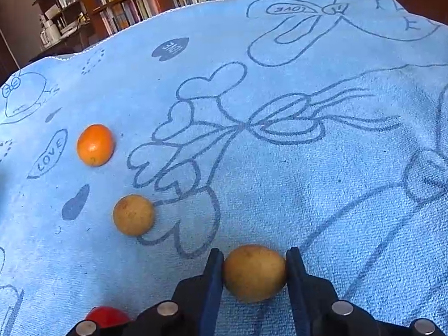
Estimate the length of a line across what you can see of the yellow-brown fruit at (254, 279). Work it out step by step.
True size: about 2.5 cm
Endpoints: (254, 244), (254, 303)
Size in pixels = 303 - 244 = 59 px
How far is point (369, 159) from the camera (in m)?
0.164
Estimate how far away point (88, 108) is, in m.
0.310
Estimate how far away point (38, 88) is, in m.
0.416
